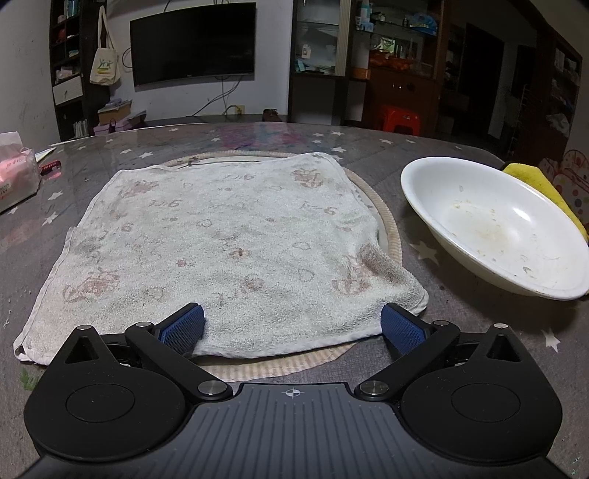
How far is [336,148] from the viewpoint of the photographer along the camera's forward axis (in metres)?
0.395

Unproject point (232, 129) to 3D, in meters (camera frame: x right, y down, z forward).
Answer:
(-0.109, -0.203, 0.458)

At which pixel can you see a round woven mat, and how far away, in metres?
(390, 228), 0.232 metres

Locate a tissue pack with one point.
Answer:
(16, 177)

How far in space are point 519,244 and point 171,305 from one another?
0.320 meters

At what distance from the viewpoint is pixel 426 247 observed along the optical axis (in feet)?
0.697

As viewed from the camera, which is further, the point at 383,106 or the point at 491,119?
the point at 491,119

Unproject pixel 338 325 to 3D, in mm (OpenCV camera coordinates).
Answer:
(25, 47, 148)

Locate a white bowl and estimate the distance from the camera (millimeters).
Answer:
(496,224), 240 millimeters

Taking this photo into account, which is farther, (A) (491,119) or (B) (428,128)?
(A) (491,119)

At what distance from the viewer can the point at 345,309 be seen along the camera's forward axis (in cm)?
15.9

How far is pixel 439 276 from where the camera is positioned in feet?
0.610

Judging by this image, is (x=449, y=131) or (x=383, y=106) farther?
(x=449, y=131)

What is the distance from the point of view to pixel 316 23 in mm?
1474

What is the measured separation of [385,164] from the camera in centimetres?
35.9

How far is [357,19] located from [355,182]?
1924mm

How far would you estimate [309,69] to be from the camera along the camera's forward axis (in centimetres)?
161.4

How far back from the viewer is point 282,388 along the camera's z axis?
6.2 cm

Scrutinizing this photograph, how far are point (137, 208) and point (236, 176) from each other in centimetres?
11.7

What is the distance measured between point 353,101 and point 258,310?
2222 mm

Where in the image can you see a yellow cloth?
[533, 181]

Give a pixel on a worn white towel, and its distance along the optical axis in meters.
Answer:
(228, 251), 0.201 meters
